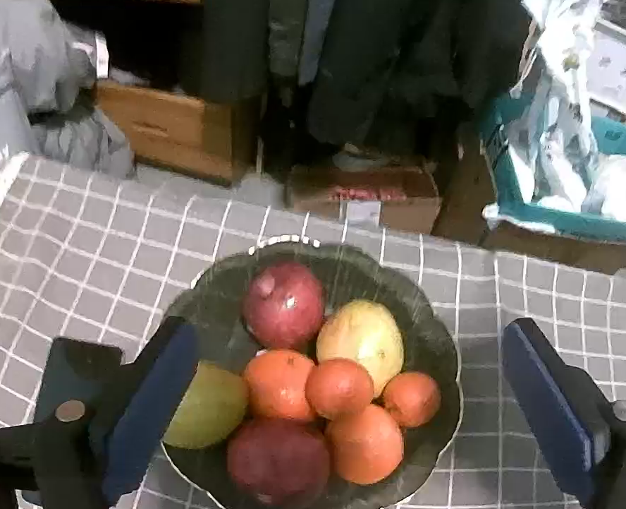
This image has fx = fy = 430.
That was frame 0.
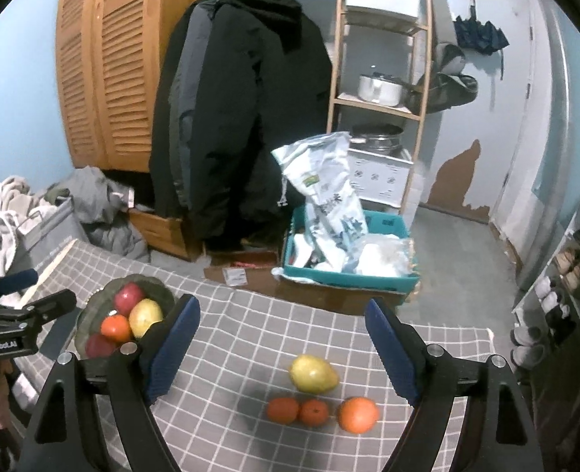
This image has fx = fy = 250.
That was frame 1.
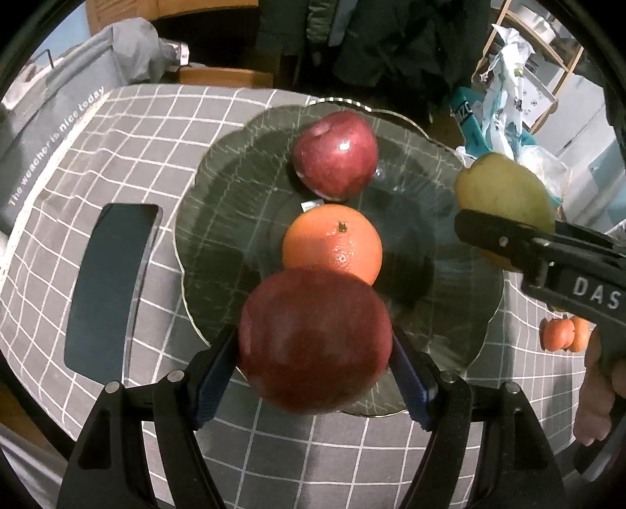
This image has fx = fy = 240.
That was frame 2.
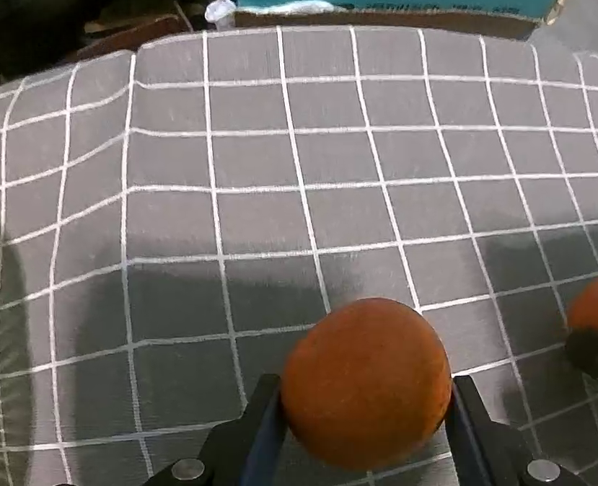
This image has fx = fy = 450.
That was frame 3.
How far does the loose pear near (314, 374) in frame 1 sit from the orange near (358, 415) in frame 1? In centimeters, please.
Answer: 9.5 cm
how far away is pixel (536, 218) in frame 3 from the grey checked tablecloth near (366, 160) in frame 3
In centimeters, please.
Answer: 10.1 cm
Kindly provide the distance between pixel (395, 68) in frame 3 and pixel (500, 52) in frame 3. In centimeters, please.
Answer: 7.5 cm
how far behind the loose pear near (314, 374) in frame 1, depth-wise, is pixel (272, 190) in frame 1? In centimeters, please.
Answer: 35.0 cm
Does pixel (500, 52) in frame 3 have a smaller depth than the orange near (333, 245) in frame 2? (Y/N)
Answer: N
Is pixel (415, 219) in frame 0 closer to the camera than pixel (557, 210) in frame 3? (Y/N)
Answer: N
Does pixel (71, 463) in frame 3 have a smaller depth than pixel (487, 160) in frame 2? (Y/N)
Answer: N
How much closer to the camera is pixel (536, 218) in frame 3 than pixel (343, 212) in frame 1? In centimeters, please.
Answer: 46.5 cm
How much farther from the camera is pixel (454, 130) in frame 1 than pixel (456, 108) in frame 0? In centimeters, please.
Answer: 57.2 cm
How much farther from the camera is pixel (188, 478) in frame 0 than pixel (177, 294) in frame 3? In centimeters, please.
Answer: 9.6 cm
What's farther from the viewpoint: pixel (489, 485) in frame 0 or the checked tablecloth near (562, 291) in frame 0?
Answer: The checked tablecloth near (562, 291) in frame 0
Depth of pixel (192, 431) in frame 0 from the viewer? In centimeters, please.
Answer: 25.9 cm
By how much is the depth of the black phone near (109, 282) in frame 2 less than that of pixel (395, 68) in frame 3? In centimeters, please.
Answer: 8.9 cm
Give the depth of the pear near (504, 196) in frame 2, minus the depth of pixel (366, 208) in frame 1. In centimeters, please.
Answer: -73.0 cm
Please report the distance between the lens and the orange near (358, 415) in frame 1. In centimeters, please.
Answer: 27.7 cm
